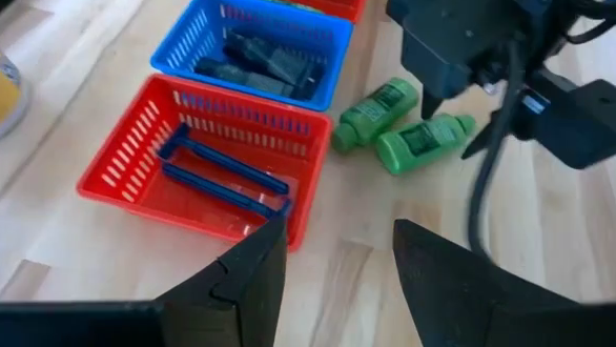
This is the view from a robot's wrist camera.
Prompt: What's the camera's distance to point (284, 48)? I need it in centimetres. Digits only.
Response: 36.4

Prompt: Pick the nearer of point (415, 296) and point (161, 208).
Response: point (415, 296)

Prompt: Is point (610, 240) at a shallower depth than point (0, 92)? Reply YES or NO.
Response: NO

